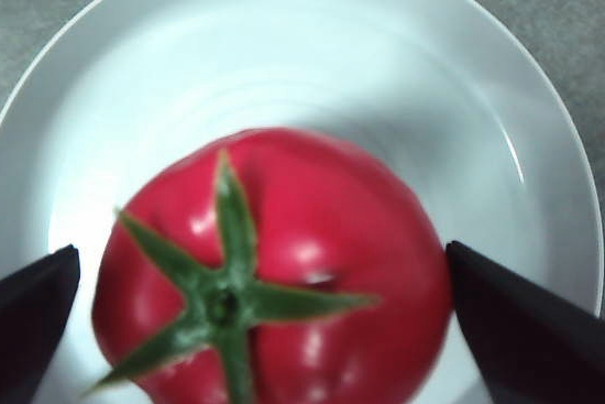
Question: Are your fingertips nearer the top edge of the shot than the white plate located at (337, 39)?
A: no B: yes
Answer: A

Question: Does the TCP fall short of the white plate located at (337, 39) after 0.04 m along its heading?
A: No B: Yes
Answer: B

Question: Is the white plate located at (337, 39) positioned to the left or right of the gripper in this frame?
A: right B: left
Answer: A

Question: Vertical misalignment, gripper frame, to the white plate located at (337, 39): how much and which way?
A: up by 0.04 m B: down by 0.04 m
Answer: A

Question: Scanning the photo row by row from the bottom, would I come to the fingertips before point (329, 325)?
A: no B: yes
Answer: A

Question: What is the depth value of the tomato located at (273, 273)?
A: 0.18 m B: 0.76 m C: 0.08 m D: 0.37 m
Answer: C

